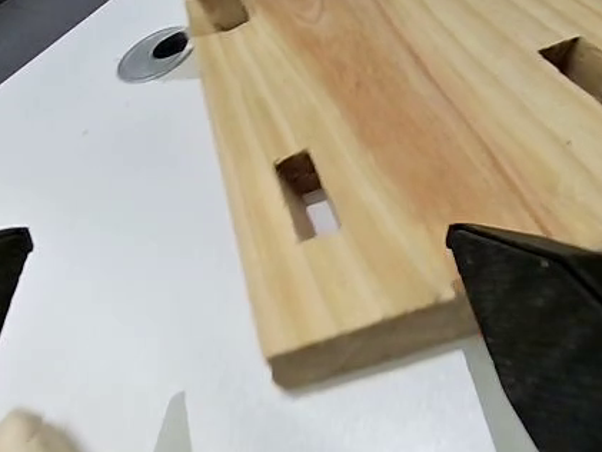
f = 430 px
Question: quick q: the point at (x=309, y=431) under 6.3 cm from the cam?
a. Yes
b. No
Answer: b. No

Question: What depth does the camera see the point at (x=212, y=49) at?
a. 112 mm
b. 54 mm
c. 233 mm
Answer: c. 233 mm

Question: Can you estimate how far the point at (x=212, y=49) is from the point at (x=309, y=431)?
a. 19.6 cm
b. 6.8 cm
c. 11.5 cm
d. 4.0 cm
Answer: a. 19.6 cm

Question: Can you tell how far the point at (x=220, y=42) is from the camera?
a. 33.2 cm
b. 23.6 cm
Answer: b. 23.6 cm

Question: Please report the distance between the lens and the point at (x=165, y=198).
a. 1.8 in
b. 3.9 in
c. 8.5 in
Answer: c. 8.5 in

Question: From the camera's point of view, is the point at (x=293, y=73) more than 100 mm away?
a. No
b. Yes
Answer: b. Yes

